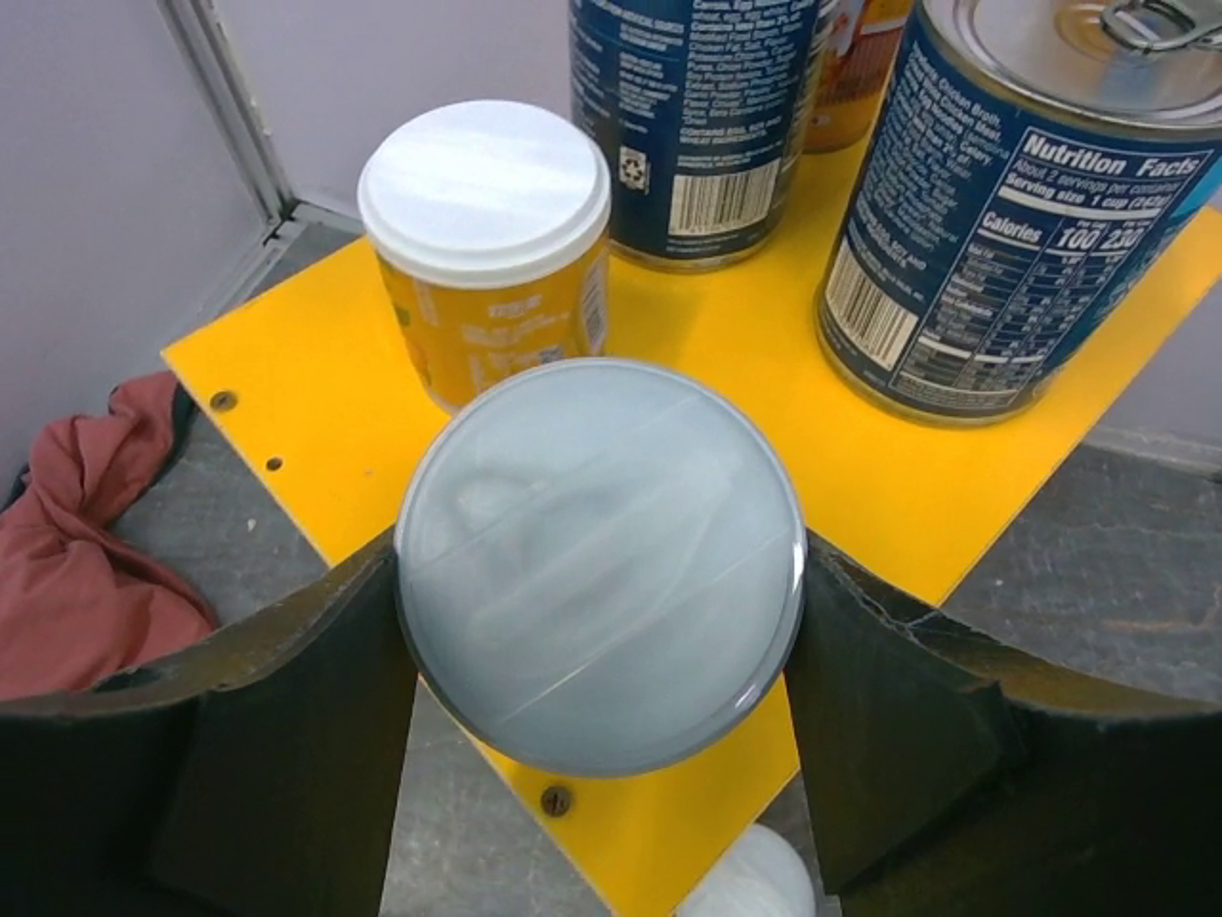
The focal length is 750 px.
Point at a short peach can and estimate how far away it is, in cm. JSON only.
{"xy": [485, 195], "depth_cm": 18.9}
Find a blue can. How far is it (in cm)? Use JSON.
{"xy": [1045, 148], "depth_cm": 15.8}
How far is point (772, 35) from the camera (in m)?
0.203
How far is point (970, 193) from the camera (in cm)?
17.6
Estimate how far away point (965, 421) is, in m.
0.236
